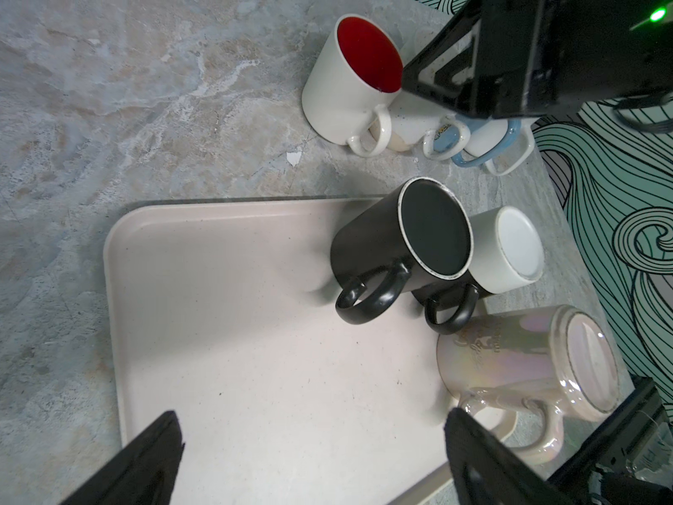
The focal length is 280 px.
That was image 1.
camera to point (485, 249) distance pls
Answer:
About 26.0cm
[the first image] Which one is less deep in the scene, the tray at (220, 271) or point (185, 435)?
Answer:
Point (185, 435)
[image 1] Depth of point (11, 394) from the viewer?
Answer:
About 14.7cm
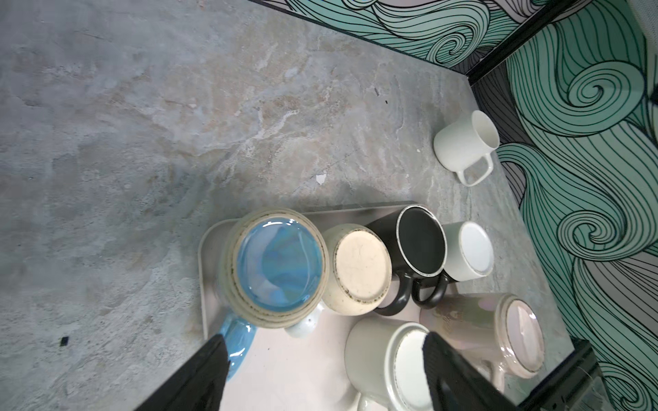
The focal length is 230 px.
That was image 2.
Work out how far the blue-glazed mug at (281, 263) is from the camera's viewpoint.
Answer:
About 17.2cm
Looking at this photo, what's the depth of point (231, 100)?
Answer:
About 32.3cm
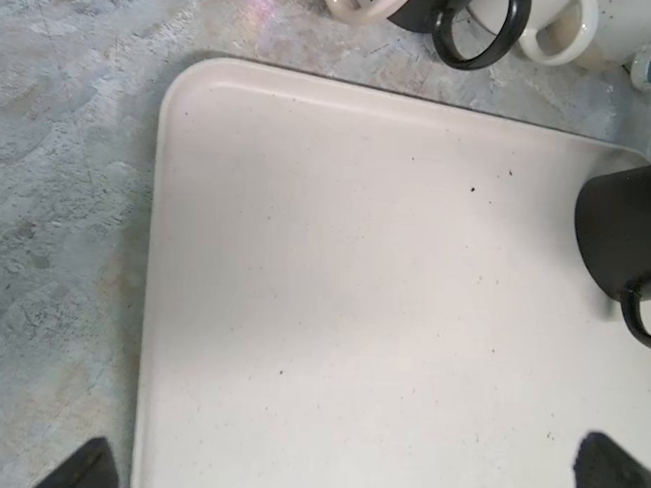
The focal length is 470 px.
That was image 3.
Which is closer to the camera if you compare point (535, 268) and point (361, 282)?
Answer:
Point (361, 282)
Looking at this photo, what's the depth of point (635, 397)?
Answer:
About 32.2cm
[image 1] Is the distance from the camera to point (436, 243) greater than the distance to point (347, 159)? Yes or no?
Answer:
No
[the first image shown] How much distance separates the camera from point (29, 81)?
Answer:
About 19.4cm
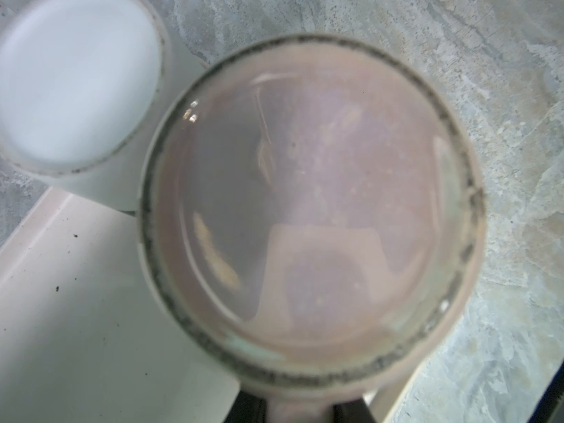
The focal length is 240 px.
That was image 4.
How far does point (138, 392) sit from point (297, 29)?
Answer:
About 27.7cm
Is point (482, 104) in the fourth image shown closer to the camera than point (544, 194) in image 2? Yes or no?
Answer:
Yes
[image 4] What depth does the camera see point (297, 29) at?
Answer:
About 19.6cm
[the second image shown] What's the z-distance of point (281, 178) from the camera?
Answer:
About 32.2cm
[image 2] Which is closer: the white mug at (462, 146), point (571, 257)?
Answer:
The white mug at (462, 146)
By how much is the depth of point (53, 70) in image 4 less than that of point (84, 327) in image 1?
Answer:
8.8cm
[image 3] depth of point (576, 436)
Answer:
About 29.4cm
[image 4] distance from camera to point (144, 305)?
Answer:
About 17.4cm
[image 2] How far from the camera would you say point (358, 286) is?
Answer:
About 22.0cm
